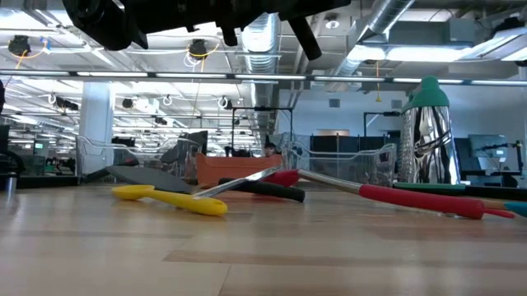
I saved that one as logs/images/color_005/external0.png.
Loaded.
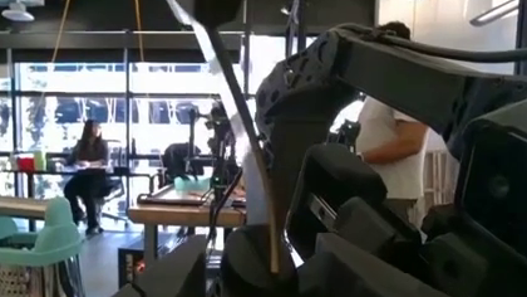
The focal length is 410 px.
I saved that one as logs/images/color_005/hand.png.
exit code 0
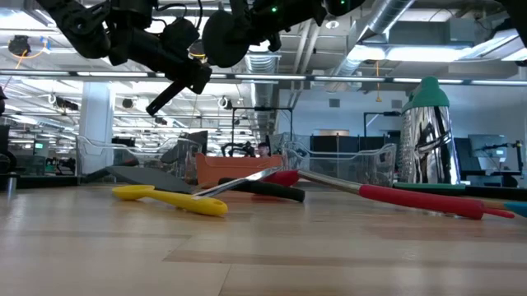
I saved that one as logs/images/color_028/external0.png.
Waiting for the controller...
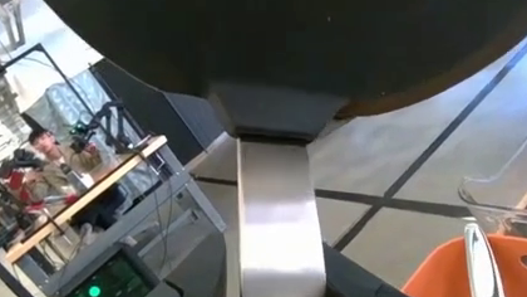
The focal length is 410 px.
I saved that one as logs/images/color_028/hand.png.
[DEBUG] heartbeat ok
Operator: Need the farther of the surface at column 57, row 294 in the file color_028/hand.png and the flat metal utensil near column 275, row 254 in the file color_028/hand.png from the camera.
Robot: the surface at column 57, row 294 in the file color_028/hand.png
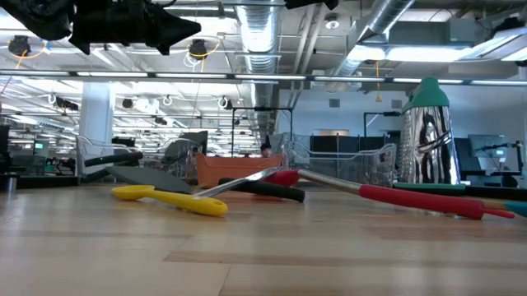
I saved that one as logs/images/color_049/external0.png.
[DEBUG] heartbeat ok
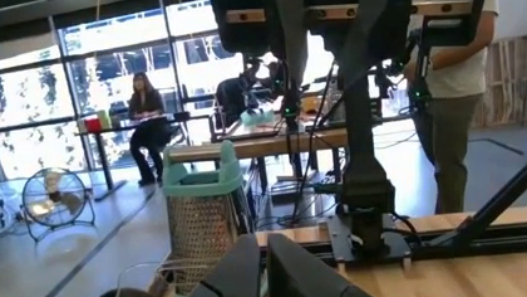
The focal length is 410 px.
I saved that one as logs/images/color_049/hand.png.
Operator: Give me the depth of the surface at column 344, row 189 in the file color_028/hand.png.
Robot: 8ft
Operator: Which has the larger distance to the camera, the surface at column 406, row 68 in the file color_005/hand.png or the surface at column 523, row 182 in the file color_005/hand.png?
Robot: the surface at column 406, row 68 in the file color_005/hand.png
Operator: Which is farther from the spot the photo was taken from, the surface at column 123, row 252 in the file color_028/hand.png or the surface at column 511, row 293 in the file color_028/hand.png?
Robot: the surface at column 123, row 252 in the file color_028/hand.png
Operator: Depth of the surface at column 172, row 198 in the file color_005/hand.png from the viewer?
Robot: 7ft
